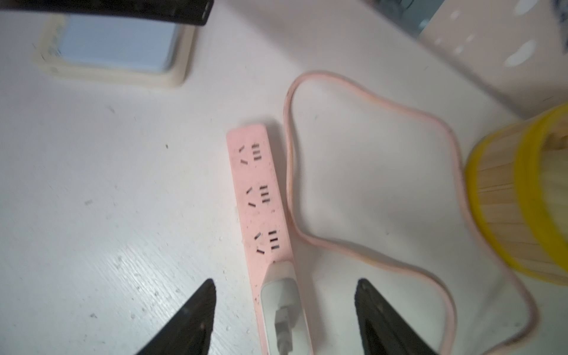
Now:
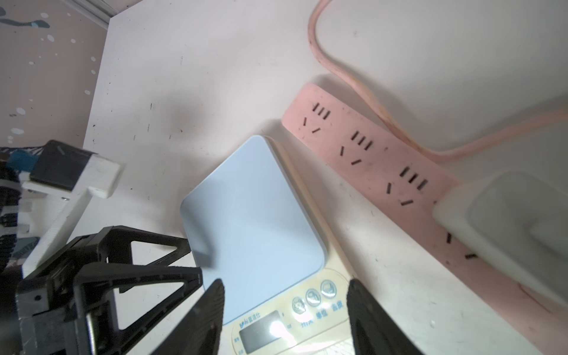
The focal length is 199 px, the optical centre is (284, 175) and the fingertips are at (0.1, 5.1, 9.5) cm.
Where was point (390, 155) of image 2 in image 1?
[272, 216]
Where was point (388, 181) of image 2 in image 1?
[260, 231]
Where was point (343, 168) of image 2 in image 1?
[242, 201]
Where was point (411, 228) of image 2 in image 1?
[250, 269]
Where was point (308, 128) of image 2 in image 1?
[240, 155]
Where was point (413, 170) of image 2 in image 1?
[277, 235]
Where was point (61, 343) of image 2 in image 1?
out of view
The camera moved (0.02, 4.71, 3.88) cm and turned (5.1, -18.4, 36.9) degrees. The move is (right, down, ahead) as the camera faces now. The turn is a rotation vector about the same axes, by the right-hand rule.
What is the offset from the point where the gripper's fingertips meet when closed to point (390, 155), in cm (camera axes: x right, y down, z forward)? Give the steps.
Same point in image 1: (272, 216)
Lens distortion: small
With the camera's turn undone = (272, 216) rotated by (-5.1, 18.4, -36.9) degrees = (369, 214)
Parallax in y = 214 - 155 = 59 px
Pixels from centre = 214 - 175 = 39 px
Depth = (focal length * move down - pixels from centre * move ahead) / parallax = (199 * 4.71 - 39 * 3.88) / 59 = (937.29 - 151.32) / 59 = 785.97 / 59 = 13.3 cm
Right of the camera = (x - centre x) * depth / focal length = (390 - 284) * 13.3 / 199 = 7.1 cm
Down from the camera = (y - centre y) * depth / focal length = (155 - 175) * 13.3 / 199 = -1.3 cm
Offset = (right, down, depth) - fingertips = (7.1, -1.3, 13.3) - (0.1, 5.1, 9.5) = (7.0, -6.4, 3.8) cm
Between the fingers? no
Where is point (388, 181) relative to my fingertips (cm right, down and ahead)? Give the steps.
Same point in image 1: (260, 231)
Lens distortion: small
With the camera's turn undone = (260, 231) rotated by (-5.1, 18.4, -36.9) degrees = (368, 235)
Parallax in y = 235 - 181 = 54 px
Pixels from centre = 235 - 175 = 60 px
Depth = (focal length * move down - pixels from centre * move ahead) / parallax = (199 * 4.71 - 60 * 3.88) / 54 = (937.29 - 232.8) / 54 = 704.49 / 54 = 13.0 cm
Right of the camera = (x - centre x) * depth / focal length = (388 - 284) * 13.0 / 199 = 6.8 cm
Down from the camera = (y - centre y) * depth / focal length = (181 - 175) * 13.0 / 199 = 0.4 cm
Offset = (right, down, depth) - fingertips = (6.8, 0.4, 13.0) - (0.1, 5.1, 9.5) = (6.7, -4.7, 3.5) cm
Between the fingers? no
